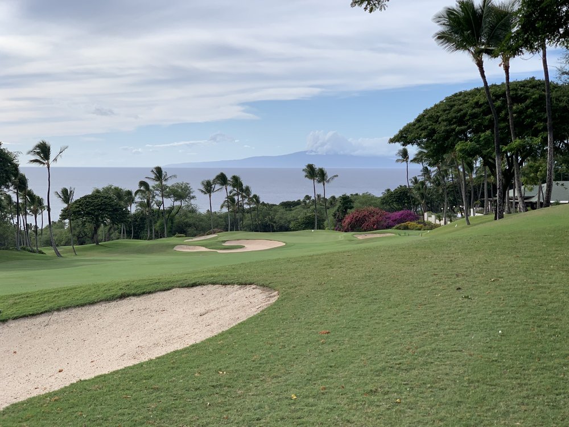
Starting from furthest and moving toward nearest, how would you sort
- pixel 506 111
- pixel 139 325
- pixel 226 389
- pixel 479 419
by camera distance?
pixel 506 111, pixel 139 325, pixel 226 389, pixel 479 419

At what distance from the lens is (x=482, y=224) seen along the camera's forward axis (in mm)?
25984

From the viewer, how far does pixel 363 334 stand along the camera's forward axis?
9.92 m

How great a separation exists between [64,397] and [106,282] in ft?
31.7

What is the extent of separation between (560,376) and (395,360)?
97.6 inches

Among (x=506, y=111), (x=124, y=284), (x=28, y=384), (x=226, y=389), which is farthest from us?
(x=506, y=111)

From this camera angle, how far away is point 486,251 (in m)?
15.5

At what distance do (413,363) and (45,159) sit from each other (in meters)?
46.4

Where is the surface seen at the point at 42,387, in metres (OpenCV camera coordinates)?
(-4.71, 3.39, 10.00)

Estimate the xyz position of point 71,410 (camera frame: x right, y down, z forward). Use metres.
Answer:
(-3.30, 3.04, 7.95)

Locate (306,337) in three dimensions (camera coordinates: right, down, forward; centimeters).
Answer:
(43, 244, 1012)

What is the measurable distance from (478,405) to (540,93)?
99.8 ft

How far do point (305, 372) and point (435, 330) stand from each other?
2.82 m

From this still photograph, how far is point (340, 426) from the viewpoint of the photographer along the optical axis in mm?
6914

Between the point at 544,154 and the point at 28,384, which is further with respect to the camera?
the point at 544,154

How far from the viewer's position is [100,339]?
513 inches

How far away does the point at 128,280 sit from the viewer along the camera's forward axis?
17562 mm

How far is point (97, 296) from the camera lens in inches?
612

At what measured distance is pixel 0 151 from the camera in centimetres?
4412

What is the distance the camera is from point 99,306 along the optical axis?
1505cm

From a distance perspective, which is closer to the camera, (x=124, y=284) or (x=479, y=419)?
(x=479, y=419)

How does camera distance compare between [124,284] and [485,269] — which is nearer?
[485,269]

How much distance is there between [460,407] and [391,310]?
4.03 m
